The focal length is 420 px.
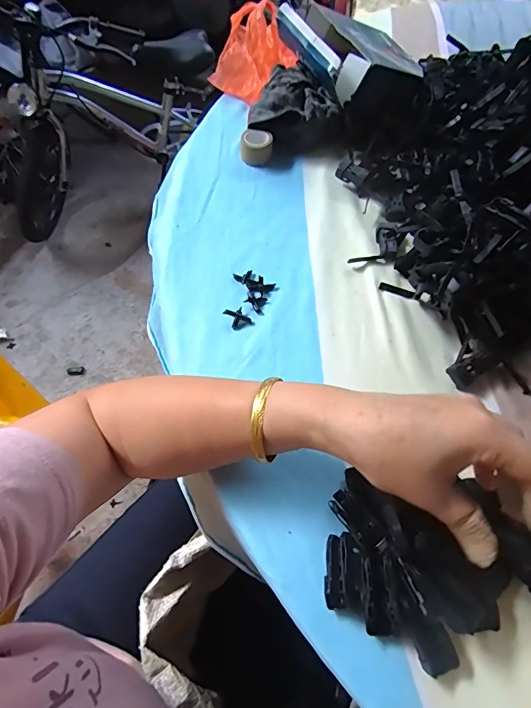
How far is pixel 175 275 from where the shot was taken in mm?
422

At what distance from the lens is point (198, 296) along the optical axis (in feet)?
1.341

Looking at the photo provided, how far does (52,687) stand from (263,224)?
0.410 metres

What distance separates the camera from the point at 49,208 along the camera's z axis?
5.384 feet

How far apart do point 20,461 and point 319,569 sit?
20.3 cm

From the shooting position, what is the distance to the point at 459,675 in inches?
10.58

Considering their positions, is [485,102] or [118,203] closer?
[485,102]

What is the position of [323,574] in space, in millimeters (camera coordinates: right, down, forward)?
(39, 150, 290)

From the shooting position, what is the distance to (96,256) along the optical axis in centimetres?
158.9

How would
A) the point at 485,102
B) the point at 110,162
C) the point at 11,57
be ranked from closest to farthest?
the point at 485,102 < the point at 110,162 < the point at 11,57

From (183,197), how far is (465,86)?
0.409m

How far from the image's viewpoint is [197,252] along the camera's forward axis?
43.9cm

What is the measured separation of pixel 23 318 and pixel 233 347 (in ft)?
4.368

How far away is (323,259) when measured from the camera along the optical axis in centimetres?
43.5

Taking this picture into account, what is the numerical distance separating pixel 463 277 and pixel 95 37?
1124mm

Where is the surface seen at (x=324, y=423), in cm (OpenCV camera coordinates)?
(3.4, 4.0, 24.2)

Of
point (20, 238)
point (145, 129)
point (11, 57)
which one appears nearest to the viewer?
point (145, 129)

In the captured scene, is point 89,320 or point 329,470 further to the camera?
point 89,320

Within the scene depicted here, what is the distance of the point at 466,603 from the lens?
0.264m

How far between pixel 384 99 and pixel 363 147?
0.169 feet

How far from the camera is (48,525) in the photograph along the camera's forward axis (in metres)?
0.242

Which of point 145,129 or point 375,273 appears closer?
point 375,273

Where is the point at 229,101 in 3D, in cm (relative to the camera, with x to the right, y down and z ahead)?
(-4.9, -34.5, 58.0)
